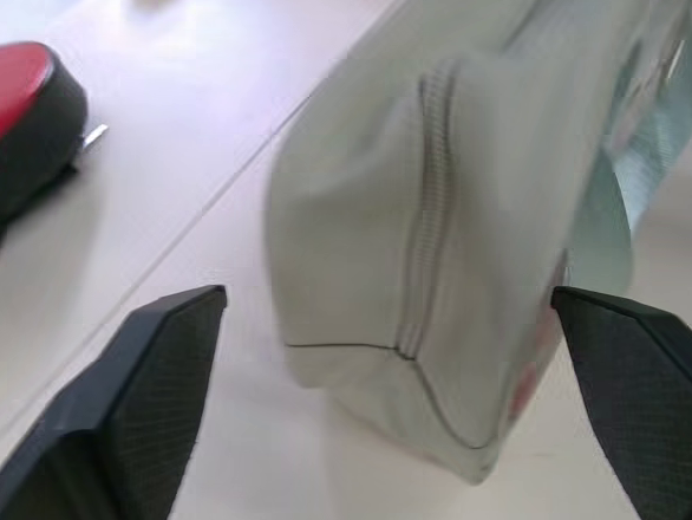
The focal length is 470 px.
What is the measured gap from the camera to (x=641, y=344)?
2.87 inches

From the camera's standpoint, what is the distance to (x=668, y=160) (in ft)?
0.660

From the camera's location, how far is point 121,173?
1.174 feet

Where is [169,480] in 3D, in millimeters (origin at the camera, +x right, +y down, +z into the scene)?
(-27, 34, 71)

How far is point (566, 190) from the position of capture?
0.092 meters

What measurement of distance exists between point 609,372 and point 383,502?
13.6cm

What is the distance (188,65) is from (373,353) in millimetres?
399

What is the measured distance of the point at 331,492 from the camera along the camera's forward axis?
193 mm

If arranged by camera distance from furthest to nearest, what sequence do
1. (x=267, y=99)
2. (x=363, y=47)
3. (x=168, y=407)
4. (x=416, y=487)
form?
(x=267, y=99) > (x=416, y=487) > (x=363, y=47) > (x=168, y=407)

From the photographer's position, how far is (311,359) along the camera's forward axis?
142 millimetres

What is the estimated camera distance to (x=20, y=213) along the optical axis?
34.8cm

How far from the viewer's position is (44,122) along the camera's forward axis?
1.028ft

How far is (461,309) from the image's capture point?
11.5cm

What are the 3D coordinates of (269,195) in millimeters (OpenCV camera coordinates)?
(-18, -15, 110)

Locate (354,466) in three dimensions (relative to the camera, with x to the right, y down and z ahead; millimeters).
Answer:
(4, 89, 198)

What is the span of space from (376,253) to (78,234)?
287mm

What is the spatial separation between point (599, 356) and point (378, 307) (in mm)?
55

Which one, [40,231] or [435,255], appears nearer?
[435,255]

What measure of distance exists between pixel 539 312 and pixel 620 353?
0.026m

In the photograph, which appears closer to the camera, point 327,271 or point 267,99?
point 327,271

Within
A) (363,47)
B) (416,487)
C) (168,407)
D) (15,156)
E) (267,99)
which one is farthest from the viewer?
(267,99)

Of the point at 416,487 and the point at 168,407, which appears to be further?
the point at 416,487

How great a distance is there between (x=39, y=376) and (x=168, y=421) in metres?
0.243
